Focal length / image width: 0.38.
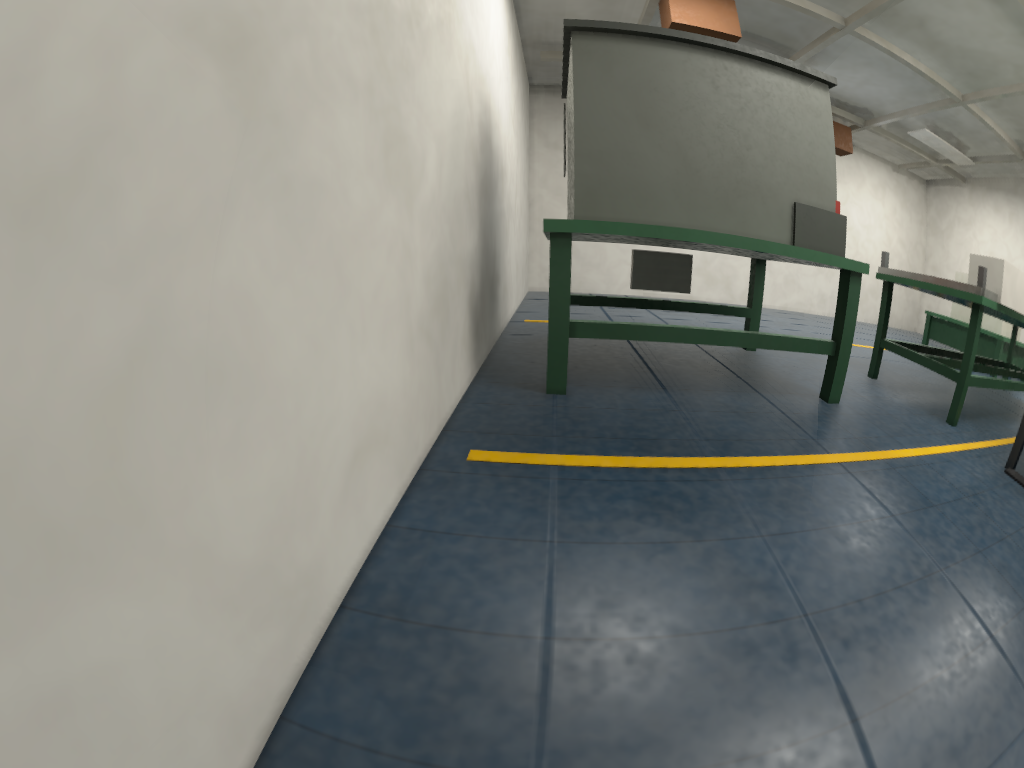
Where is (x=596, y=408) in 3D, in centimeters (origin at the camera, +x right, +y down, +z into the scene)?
(38.7, 11.2, 175.6)

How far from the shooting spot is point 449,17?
1.10m

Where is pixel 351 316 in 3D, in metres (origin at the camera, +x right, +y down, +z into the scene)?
(-0.344, -0.145, 0.782)

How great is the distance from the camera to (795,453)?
4.208 ft

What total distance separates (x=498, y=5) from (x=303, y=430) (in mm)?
3424

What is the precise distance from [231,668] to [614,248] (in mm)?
6688

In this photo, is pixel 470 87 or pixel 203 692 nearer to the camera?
pixel 203 692

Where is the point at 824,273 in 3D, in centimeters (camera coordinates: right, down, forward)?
(605.8, -214.2, 566.0)

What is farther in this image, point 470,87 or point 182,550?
point 470,87

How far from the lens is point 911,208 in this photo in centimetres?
472.2

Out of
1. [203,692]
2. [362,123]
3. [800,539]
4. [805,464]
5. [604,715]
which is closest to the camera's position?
[203,692]

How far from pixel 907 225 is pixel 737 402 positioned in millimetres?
8892

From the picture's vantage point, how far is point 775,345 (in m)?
1.74

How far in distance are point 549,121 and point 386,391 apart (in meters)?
6.35

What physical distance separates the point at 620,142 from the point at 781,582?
6.222 feet

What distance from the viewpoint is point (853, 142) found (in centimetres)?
451.2

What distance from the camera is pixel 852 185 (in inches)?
194.36

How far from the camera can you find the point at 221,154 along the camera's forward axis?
349mm

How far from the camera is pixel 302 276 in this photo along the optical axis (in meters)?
0.59

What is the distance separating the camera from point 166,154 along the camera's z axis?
0.859 feet

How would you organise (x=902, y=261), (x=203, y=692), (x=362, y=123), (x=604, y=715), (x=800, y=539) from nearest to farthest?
1. (x=203, y=692)
2. (x=604, y=715)
3. (x=362, y=123)
4. (x=800, y=539)
5. (x=902, y=261)

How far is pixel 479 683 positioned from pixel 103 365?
0.73 meters

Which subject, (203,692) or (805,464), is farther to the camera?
(805,464)
